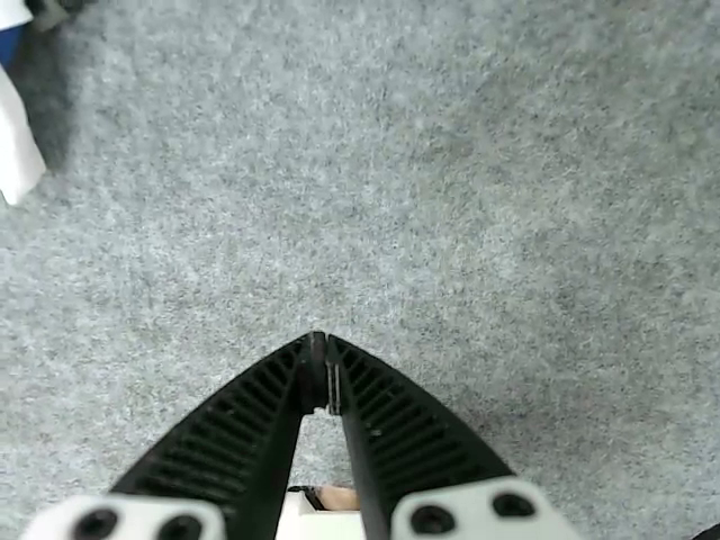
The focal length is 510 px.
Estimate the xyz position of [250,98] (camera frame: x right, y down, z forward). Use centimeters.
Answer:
(-3.1, -5.4, 16.6)

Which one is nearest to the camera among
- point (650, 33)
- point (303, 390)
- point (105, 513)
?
point (105, 513)

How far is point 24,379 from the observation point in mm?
218

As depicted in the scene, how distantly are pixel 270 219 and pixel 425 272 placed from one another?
6.1 centimetres

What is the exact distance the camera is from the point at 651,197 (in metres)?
0.179

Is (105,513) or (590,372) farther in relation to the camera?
(590,372)

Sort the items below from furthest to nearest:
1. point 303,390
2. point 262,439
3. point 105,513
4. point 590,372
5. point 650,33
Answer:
1. point 590,372
2. point 650,33
3. point 303,390
4. point 262,439
5. point 105,513

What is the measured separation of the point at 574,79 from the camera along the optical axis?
162mm

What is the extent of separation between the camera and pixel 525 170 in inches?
6.87

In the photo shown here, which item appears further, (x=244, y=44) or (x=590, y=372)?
(x=590, y=372)

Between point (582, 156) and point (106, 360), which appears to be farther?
point (106, 360)

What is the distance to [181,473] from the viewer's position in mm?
84

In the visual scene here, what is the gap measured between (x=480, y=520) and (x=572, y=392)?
16.4cm

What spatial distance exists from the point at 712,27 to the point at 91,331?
242 millimetres

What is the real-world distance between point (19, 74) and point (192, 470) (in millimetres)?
148

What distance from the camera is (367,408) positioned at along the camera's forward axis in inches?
3.99

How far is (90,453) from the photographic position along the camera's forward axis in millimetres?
236

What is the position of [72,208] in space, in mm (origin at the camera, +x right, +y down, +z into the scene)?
(-98, -20, 184)

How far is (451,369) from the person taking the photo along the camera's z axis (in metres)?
0.211

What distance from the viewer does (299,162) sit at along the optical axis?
0.572ft

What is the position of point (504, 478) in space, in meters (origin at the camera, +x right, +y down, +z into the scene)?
(0.025, 0.033, 0.080)

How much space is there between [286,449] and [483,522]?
0.153 feet
